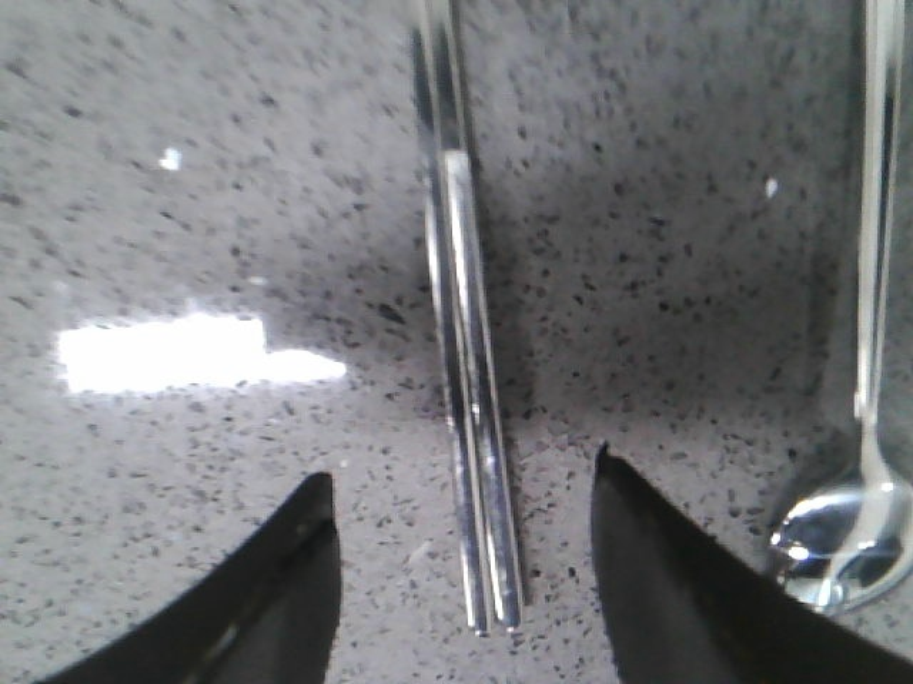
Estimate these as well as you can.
The approach depth from the fingertips to the spoon at x=842, y=547 is about 4 centimeters.
The lateral move that lines the hand up with the spoon at x=842, y=547 is 9 centimeters right.
